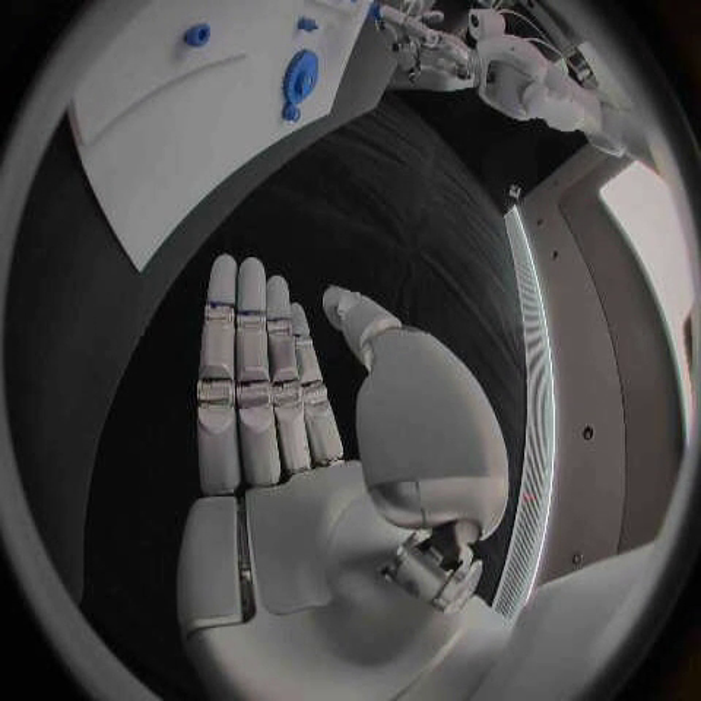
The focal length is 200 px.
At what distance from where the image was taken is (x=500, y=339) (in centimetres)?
132.6

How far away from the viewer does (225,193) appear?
7.69 inches

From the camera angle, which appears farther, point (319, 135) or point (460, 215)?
point (460, 215)

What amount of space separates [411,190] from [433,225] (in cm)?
23.5

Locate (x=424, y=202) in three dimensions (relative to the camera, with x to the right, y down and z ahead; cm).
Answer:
(53.4, -80.1, 113.9)

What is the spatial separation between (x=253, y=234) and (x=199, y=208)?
1.729 feet

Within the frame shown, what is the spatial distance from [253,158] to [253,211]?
0.522 metres

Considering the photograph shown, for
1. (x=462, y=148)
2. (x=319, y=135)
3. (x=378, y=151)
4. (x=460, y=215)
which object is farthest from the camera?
(x=462, y=148)

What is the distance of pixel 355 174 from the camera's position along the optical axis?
0.901 metres

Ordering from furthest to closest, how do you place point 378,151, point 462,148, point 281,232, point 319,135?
point 462,148 → point 378,151 → point 281,232 → point 319,135

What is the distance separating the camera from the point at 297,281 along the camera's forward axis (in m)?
0.678

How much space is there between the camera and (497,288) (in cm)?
146.1

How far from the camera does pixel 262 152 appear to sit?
212 millimetres

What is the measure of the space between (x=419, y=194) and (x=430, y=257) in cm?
42.1

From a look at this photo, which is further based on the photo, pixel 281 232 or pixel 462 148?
pixel 462 148

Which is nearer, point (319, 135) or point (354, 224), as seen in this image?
point (319, 135)

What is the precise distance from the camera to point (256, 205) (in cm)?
64.3

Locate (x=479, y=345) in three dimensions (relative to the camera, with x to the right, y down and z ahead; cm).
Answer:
(90.6, -2.4, 115.5)

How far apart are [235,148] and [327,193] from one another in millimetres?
756

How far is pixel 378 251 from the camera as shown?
2.865 ft

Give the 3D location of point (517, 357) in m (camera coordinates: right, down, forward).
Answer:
(1.655, 0.057, 1.472)

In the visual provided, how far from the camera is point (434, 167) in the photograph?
4.415 ft

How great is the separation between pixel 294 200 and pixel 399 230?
0.560 meters
